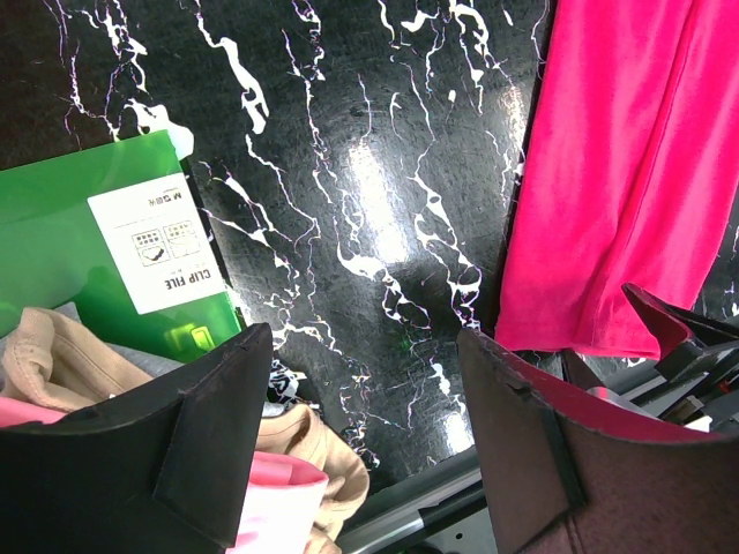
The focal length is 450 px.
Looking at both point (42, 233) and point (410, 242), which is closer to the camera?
point (42, 233)

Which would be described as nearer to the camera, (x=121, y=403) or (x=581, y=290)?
(x=121, y=403)

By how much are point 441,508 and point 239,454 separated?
0.311 meters

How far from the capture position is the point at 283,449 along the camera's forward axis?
0.278 m

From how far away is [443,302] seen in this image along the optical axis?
321 millimetres

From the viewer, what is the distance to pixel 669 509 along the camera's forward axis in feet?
0.170

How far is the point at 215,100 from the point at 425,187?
0.137 meters

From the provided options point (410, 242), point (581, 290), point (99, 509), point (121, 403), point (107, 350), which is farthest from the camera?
point (581, 290)

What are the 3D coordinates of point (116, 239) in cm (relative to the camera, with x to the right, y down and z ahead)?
(-14.1, -2.3, 24.7)

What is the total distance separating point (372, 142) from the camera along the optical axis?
0.280 metres

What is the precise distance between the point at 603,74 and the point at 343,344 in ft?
0.830

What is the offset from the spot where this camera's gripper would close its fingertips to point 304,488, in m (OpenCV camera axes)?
(-0.033, 0.090, 0.087)

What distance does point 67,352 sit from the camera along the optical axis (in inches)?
9.19

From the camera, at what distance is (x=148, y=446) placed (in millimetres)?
68

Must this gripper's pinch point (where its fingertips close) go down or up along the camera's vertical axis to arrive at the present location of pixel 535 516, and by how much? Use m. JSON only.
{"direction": "down", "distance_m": 0.025}

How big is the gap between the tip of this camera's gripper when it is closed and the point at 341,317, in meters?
0.156

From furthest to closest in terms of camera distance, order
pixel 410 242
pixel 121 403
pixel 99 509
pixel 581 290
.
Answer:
1. pixel 581 290
2. pixel 410 242
3. pixel 121 403
4. pixel 99 509

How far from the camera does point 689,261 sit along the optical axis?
0.358m

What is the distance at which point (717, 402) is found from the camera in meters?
0.223

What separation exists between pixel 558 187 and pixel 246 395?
27.3 centimetres

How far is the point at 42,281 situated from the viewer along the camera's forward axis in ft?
0.809

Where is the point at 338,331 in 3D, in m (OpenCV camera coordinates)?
(-0.022, 0.034, 0.306)

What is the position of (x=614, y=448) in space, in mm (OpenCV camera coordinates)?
(31, 22, 57)

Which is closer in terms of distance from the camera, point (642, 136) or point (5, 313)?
point (5, 313)

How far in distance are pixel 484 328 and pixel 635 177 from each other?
0.156m

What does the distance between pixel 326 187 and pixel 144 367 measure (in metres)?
0.146

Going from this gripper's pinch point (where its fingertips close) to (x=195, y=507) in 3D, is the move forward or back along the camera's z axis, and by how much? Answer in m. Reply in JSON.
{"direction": "back", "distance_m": 0.063}
